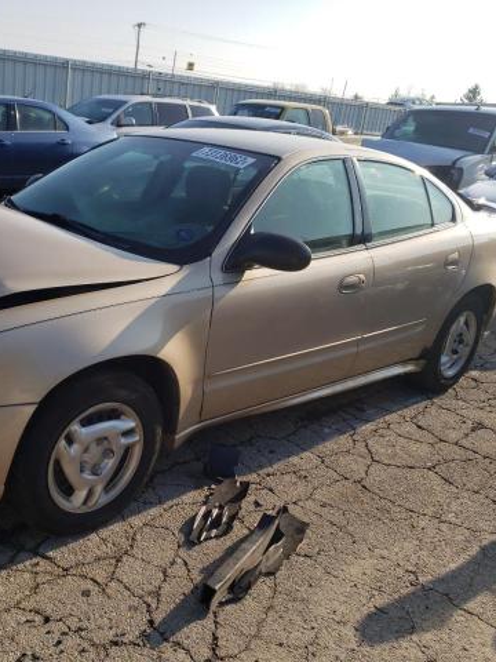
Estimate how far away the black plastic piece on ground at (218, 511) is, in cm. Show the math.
Opposite edges: (232, 478), (199, 544)
True size ≈ 32.5 cm
Size in pixels = √((232 - 199)² + (544 - 478)²) = 74 px
Focal length ≈ 740 px
Depth = focal length · true size / size in pixels = 740 · 32.5 / 74 = 325.0 cm
